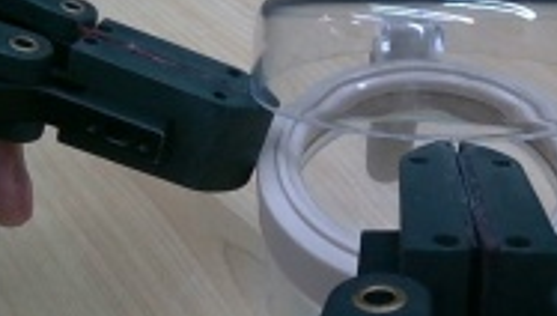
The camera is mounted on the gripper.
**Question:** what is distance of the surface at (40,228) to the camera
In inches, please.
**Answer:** 10.6 inches

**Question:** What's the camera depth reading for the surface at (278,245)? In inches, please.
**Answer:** 5.4 inches

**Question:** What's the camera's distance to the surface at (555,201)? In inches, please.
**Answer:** 5.0 inches

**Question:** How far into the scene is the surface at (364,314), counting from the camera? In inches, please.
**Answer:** 2.7 inches

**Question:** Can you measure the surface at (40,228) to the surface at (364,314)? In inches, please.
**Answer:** 8.8 inches

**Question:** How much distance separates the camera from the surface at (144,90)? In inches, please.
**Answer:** 5.2 inches

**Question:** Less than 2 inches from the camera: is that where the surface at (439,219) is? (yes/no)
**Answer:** no

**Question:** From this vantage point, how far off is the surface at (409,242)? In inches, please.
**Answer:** 3.1 inches

